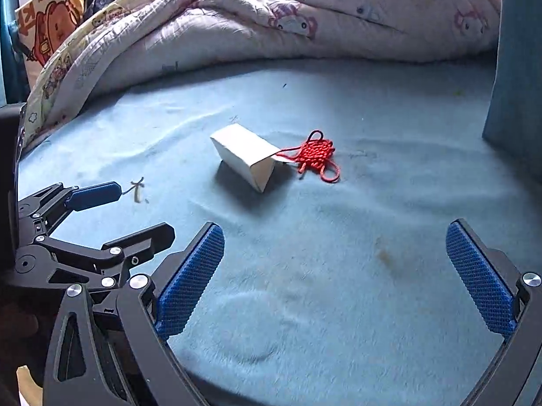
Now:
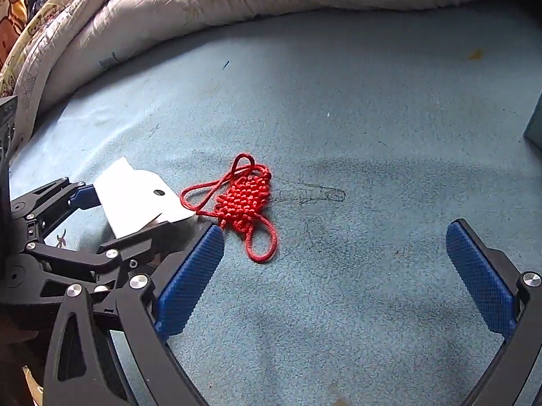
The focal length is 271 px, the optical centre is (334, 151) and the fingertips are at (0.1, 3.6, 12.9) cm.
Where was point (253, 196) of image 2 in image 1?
[324, 151]
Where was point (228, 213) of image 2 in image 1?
[308, 159]
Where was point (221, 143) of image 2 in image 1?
[293, 128]
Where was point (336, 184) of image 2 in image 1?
[371, 150]
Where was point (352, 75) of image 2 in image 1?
[375, 100]
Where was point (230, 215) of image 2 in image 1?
[309, 160]
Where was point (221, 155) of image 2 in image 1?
[294, 134]
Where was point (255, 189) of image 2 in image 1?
[324, 148]
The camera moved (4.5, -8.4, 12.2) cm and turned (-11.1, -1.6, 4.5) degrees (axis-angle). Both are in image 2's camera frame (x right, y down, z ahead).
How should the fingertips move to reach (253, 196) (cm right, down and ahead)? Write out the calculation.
Same point in image 1: (324, 151)
Lens distortion: small
Corrected for the turn = (324, 151) rotated by (11.1, 1.6, -4.5) degrees = (329, 98)
Parallax in y = 98 - 196 = -98 px
Pixels from centre = 98 - 151 = -53 px
Depth = (focal length * move down - pixels from centre * move ahead) / parallax = (271 * (-8.4) - (-53) * 12.2) / (-98) = (-2276.4 - (-646.6)) / (-98) = -1629.8 / (-98) = 16.6 cm
Right of the camera ~ -5.2 cm
Down from the camera ~ 2.9 cm
From the fingertips = (right, down, depth) - fingertips = (-5.2, 2.9, 16.6) - (0.1, 3.6, 12.9) = (-5.3, -0.7, 3.7) cm
If I closed now, would that point be between the fingertips? no
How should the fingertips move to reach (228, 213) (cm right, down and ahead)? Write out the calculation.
Same point in image 1: (308, 159)
Lens distortion: small
Corrected for the turn = (308, 159) rotated by (11.1, 1.6, -4.5) degrees = (314, 108)
Parallax in y = 108 - 213 = -105 px
Pixels from centre = 108 - 151 = -43 px
Depth = (focal length * move down - pixels from centre * move ahead) / parallax = (271 * (-8.4) - (-43) * 12.2) / (-105) = (-2276.4 - (-524.6)) / (-105) = -1751.8 / (-105) = 16.7 cm
Right of the camera ~ -7.1 cm
Down from the camera ~ 4.2 cm
From the fingertips = (right, down, depth) - fingertips = (-7.1, 4.2, 16.7) - (0.1, 3.6, 12.9) = (-7.2, 0.6, 3.8) cm
If I closed now, would that point be between the fingertips? no
